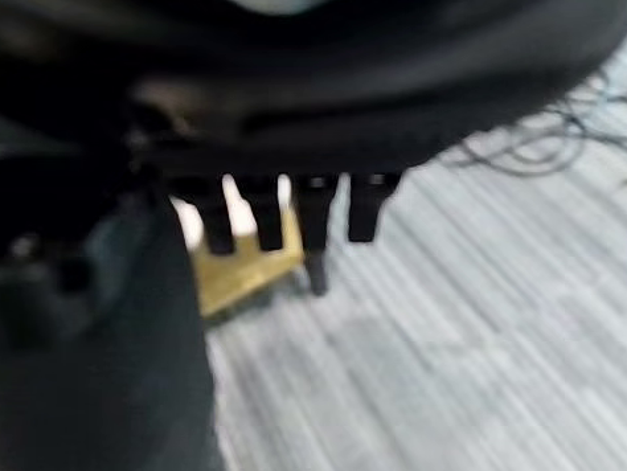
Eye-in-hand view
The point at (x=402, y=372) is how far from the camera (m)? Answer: 0.569 metres
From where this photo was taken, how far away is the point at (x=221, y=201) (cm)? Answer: 10.3 centimetres
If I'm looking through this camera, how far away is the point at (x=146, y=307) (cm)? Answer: 6.8 centimetres
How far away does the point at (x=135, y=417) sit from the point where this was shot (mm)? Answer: 71 millimetres
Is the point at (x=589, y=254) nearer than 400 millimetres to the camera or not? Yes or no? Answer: No
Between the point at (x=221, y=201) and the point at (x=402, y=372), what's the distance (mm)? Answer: 531 millimetres
